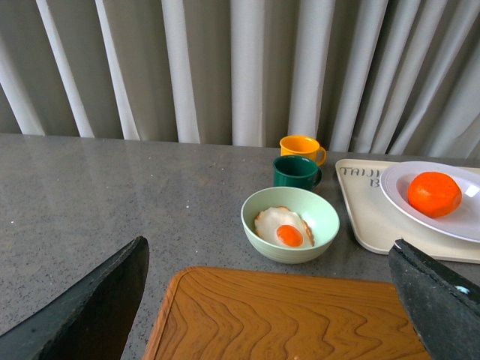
(1) Please give the three-axis offset from the jaws to the wooden board seen at (219, 313). Tell me briefly.
Solution: 30 mm to the left, 209 mm down and 130 mm forward, relative to the hand.
